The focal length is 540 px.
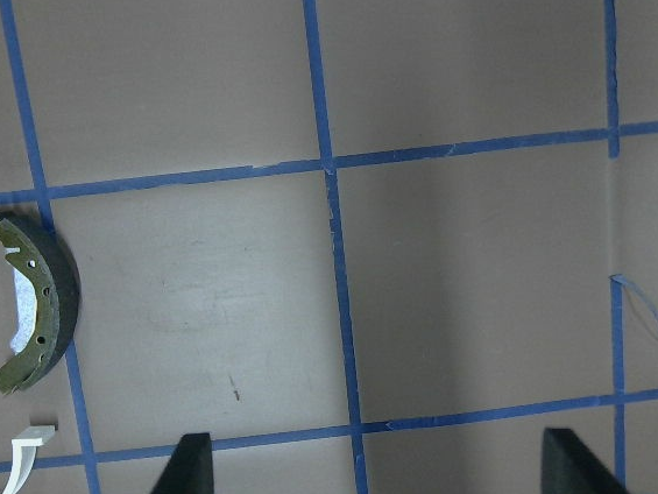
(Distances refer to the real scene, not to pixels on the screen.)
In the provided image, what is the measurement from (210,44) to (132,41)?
63 millimetres

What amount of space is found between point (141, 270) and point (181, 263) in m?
0.035

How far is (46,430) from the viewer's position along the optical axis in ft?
1.554

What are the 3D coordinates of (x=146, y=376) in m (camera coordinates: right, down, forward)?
(-0.162, 0.115, 0.479)

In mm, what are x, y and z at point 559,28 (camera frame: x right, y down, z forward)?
(189, -180, 443)

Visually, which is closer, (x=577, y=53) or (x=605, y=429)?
(x=577, y=53)

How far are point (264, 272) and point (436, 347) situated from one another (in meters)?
0.166

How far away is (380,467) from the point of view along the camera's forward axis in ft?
1.631

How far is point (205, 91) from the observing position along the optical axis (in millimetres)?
445

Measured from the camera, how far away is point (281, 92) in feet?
1.464

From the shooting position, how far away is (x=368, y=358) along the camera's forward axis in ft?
1.578

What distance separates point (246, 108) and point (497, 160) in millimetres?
216

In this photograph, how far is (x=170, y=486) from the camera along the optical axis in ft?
0.384

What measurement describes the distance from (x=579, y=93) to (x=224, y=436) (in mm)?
429

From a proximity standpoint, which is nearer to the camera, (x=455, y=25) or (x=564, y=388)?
(x=455, y=25)

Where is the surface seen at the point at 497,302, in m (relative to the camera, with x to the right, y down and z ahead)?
(0.149, 0.049, 0.476)

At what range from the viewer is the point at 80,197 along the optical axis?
0.455 meters

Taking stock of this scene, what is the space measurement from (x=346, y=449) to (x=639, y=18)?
44.7 cm

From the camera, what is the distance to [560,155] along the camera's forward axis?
18.03 inches

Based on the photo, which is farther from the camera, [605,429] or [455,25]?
[605,429]

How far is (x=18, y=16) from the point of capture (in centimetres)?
43.3
